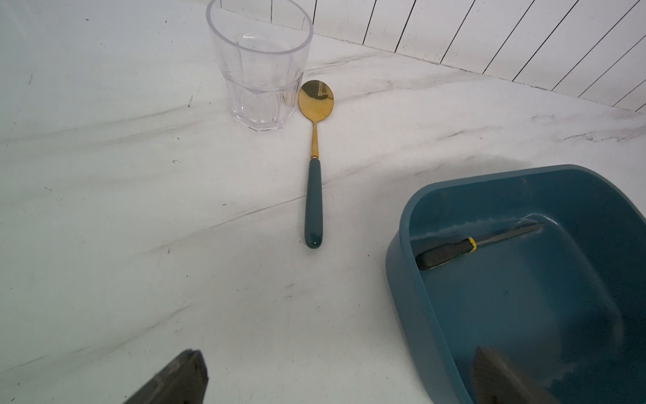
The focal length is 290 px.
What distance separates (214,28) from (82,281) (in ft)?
0.618

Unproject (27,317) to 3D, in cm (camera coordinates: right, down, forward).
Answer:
(-18.3, 6.7, 18.3)

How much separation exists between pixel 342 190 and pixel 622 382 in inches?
9.90

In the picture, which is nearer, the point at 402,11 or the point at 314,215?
the point at 314,215

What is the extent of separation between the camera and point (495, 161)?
34.2cm

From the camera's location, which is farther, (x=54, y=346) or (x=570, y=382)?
(x=570, y=382)

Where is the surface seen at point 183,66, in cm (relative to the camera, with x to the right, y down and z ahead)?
(-14.9, -13.6, 30.9)

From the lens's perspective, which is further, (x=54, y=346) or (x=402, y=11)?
(x=402, y=11)

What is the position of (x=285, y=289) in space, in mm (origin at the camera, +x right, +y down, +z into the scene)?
(-28, 63, 221)

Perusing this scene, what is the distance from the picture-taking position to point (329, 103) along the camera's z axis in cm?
31.1

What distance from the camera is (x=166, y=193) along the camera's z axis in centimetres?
23.8

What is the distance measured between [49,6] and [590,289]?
61.5 centimetres

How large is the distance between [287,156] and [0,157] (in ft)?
0.723

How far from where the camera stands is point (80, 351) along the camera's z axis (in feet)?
0.591

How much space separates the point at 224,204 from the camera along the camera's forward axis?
0.799 ft

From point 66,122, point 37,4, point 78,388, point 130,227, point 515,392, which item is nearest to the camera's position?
point 515,392

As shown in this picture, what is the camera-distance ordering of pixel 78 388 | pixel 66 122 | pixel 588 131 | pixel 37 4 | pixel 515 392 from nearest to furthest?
pixel 515 392
pixel 78 388
pixel 66 122
pixel 37 4
pixel 588 131

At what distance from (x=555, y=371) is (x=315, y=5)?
1.482 ft

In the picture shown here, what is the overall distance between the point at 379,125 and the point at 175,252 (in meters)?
0.240

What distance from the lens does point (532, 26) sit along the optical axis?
0.391 m

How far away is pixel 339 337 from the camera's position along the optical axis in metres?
0.213

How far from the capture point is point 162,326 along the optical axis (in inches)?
7.67

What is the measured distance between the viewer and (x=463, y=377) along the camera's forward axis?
0.215 metres
